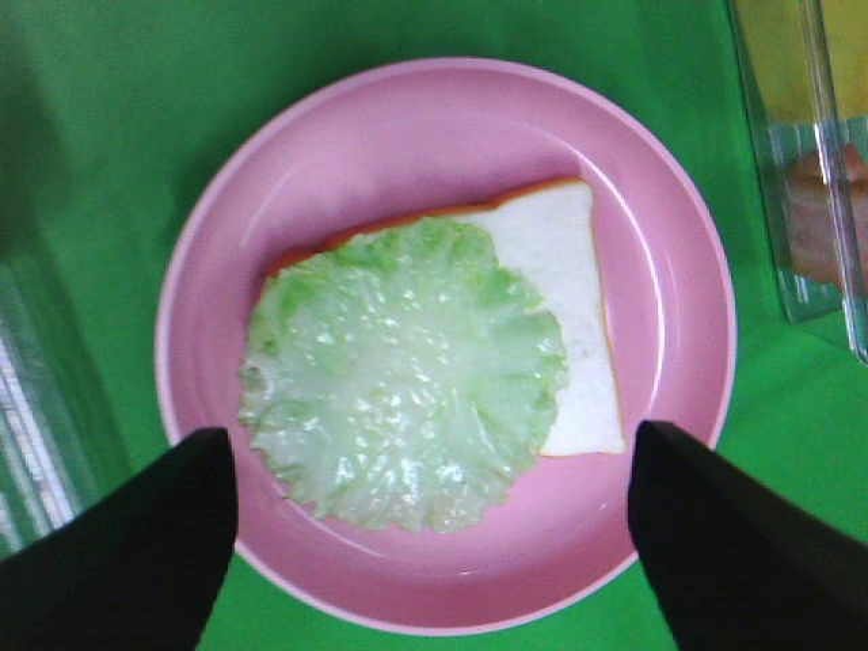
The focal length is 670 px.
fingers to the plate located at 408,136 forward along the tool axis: 141 mm
